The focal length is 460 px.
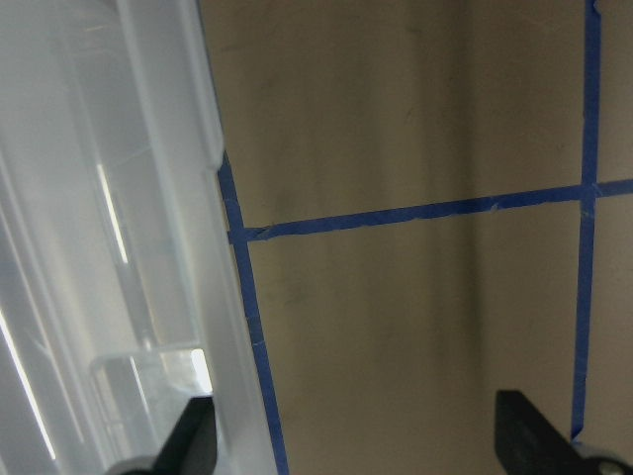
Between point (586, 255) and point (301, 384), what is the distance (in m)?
0.225

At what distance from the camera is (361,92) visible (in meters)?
0.288

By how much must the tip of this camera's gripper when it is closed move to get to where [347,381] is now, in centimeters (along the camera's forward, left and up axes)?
(19.1, -1.0, -5.2)

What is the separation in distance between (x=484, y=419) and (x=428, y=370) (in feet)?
0.209

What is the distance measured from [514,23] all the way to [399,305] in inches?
7.70

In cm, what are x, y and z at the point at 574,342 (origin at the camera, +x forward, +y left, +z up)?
(33.9, -18.9, -7.8)

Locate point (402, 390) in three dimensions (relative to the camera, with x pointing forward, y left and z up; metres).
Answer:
(0.353, -0.064, -0.117)

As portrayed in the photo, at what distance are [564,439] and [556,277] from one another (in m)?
0.236

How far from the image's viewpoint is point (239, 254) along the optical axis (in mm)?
322

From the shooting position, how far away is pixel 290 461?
375mm

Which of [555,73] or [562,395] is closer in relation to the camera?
[555,73]

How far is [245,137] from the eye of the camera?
0.297 m

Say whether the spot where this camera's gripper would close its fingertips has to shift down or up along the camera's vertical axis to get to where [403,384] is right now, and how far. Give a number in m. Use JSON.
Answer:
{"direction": "down", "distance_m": 0.055}

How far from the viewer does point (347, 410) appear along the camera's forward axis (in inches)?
14.15

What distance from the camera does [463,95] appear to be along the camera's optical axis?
0.288m

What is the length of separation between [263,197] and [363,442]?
0.213 metres

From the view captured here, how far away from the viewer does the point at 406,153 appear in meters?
0.299

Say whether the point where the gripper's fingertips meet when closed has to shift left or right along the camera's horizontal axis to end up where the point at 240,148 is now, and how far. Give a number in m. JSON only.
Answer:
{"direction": "left", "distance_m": 0.062}

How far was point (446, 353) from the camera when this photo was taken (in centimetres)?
34.3

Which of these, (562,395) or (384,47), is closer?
(384,47)

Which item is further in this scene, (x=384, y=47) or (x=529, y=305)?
(x=529, y=305)

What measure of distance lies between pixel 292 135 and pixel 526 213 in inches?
6.51

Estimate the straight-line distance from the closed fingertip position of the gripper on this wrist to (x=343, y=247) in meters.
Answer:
0.167

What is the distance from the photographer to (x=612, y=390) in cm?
35.1

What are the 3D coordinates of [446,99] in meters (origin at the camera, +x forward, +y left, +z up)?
(0.289, -0.080, 0.087)
